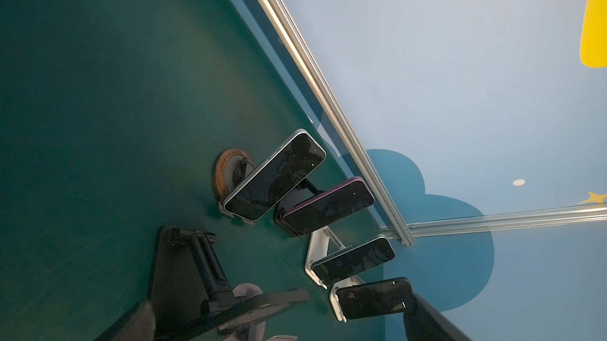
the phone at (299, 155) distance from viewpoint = 31.5 centimetres.
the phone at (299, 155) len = 14.5 centimetres.
